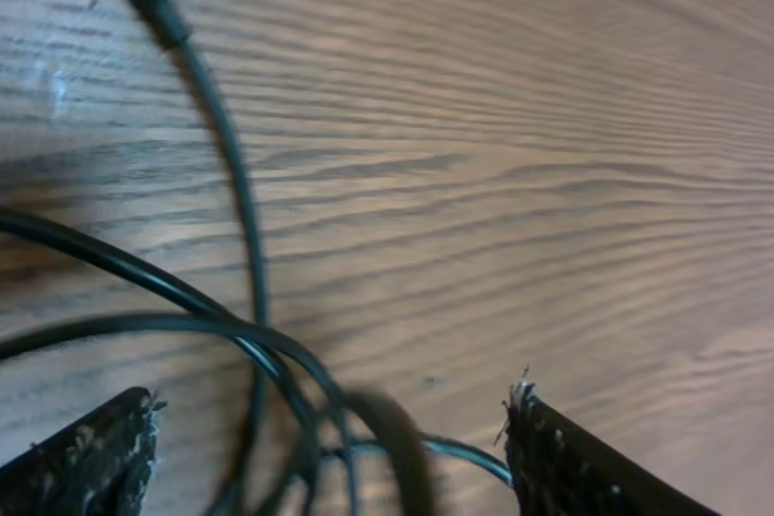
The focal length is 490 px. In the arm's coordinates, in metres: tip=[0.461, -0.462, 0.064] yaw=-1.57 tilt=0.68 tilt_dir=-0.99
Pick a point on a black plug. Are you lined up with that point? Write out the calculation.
Black plug: pixel (154, 11)
Where the gripper would land if lowered vertically: (222, 340)
Error right in the picture ~ -0.018 m
Error up in the picture ~ 0.089 m
Picture right, in the arm's axes = (cos(yaw), sin(yaw)) = (cos(-1.57), sin(-1.57)) = (0.001, -1.000)
Picture up, in the arm's axes = (-sin(yaw), cos(yaw)) = (1.000, 0.001)
Move = error right * picture right + error up * picture up = -0.018 * (0.001, -1.000) + 0.089 * (1.000, 0.001) = (0.089, 0.018) m
New position = tip + move = (0.461, -0.462) + (0.089, 0.018) = (0.550, -0.444) m
Length of the move = sqrt(0.089**2 + 0.018**2) = 0.091 m
Lined up (within 0.02 m)? 0.091 >= 0.02, so no
